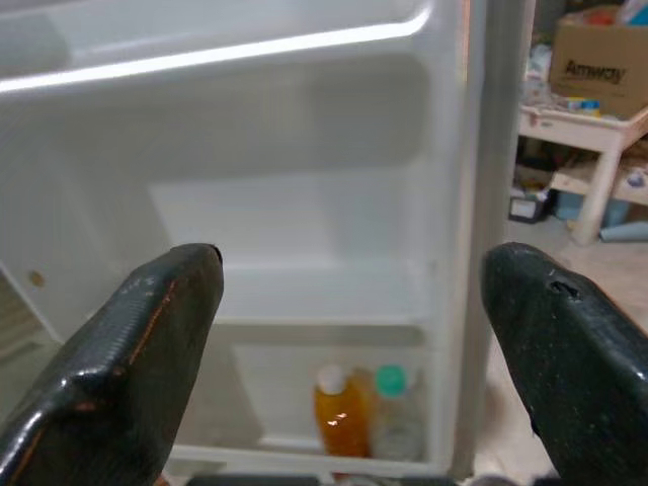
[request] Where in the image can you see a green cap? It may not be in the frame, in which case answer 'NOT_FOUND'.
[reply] [390, 381]
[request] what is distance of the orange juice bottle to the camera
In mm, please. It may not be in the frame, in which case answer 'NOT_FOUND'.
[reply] 484 millimeters
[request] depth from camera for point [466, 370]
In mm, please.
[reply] 356 millimeters
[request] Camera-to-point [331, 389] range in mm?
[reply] 483 millimeters
